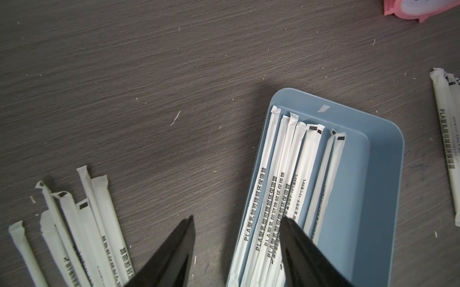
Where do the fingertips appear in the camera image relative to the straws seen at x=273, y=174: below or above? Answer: below
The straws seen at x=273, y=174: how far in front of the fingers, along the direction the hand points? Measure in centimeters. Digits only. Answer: 10.9
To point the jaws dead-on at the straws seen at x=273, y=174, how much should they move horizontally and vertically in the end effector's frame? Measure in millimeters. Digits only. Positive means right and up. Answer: 55, -47
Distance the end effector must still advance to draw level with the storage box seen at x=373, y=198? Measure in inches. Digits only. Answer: 3.9
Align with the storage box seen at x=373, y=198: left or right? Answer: right
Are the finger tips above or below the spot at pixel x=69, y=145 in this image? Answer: below
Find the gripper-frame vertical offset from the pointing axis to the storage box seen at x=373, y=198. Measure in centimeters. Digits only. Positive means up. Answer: -7.9
